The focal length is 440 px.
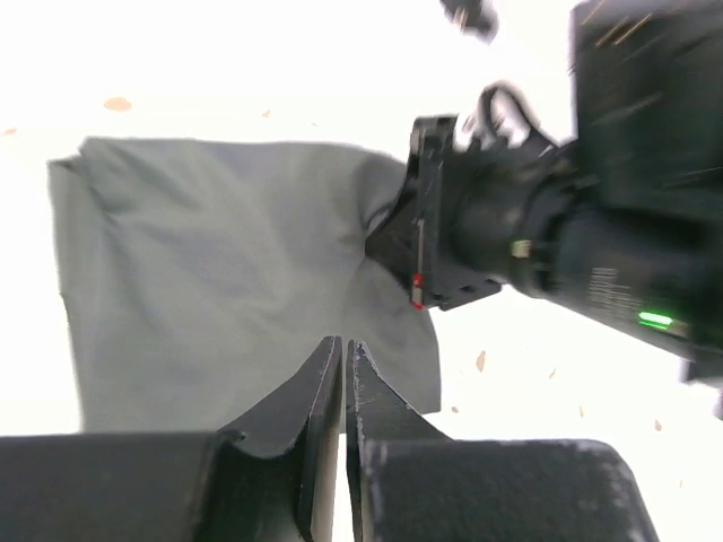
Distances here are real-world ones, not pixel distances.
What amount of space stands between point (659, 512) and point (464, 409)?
0.788 feet

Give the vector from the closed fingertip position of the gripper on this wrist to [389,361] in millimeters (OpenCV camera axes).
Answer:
(23, 40, 177)

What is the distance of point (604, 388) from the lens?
1.312 feet

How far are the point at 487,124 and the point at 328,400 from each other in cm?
18.5

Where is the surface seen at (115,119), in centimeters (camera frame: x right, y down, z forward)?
(-15.8, -9.7, 27.3)

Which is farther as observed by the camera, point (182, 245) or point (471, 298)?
point (182, 245)

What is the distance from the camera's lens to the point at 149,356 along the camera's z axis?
0.881 feet

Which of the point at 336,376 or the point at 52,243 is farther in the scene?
the point at 52,243

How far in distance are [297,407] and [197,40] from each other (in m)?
0.296

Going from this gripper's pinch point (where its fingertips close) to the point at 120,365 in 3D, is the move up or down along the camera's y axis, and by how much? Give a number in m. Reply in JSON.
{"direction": "down", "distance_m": 0.030}

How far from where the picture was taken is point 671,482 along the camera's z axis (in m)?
0.421

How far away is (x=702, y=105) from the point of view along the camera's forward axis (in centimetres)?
11.3

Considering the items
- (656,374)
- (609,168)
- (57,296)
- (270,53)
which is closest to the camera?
(609,168)

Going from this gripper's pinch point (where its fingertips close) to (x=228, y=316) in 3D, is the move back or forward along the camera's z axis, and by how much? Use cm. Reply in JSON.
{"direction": "forward", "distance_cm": 13.9}

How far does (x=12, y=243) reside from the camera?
0.248m

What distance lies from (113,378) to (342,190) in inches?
7.59

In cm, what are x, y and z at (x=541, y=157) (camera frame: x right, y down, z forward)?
(7.8, -5.3, 19.7)

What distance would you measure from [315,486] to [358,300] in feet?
0.845

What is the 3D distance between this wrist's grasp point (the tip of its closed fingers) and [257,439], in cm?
8.0

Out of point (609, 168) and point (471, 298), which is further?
point (471, 298)

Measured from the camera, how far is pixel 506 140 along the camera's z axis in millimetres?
223

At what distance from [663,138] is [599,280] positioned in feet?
0.181

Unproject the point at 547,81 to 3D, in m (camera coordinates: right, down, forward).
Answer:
(0.166, -0.179, 0.406)

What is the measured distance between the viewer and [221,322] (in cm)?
28.5

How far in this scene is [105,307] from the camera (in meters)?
0.262

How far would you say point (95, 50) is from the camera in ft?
0.893

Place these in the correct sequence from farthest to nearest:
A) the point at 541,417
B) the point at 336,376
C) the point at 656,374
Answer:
the point at 656,374
the point at 541,417
the point at 336,376
